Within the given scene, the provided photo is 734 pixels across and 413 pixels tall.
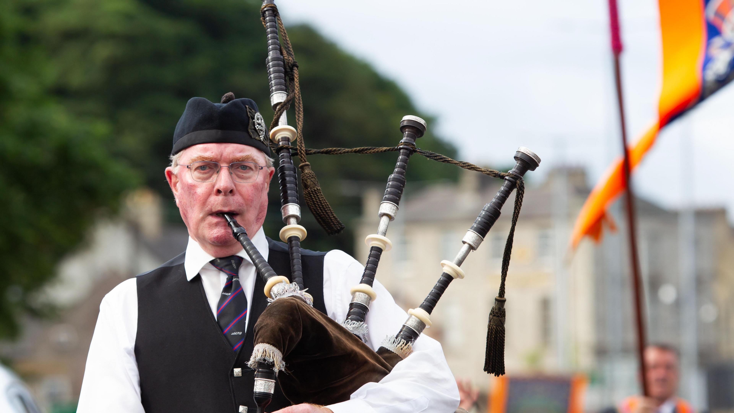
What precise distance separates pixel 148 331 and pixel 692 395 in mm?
46923

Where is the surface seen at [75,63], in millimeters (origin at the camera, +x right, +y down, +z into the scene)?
(-11217, -5504, 70250)

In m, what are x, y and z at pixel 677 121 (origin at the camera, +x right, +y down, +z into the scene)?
(1.50, -0.41, 8.84)

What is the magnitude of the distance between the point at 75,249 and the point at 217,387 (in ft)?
118

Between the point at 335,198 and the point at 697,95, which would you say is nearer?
the point at 697,95

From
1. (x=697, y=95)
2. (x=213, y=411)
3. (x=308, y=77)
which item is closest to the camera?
(x=213, y=411)

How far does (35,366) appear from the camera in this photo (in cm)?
7019

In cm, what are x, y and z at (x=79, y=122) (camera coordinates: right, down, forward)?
(-569, -166, 3619)

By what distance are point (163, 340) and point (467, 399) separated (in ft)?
5.87

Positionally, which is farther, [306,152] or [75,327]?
[75,327]

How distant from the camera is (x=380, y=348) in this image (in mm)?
5238

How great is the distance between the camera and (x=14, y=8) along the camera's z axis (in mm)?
36625

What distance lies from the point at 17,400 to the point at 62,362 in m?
63.0

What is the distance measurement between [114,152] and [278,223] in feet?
63.5

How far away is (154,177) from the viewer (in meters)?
69.3

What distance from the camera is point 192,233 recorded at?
5.55m

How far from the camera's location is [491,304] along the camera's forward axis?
74.6 m

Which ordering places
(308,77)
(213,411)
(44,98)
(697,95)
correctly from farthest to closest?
(308,77) → (44,98) → (697,95) → (213,411)

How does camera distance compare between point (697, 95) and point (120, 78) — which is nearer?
point (697, 95)

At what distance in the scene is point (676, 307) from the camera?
79812 millimetres

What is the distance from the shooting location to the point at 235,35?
78000mm

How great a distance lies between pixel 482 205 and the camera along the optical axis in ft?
241

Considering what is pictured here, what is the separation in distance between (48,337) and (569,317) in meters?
21.1
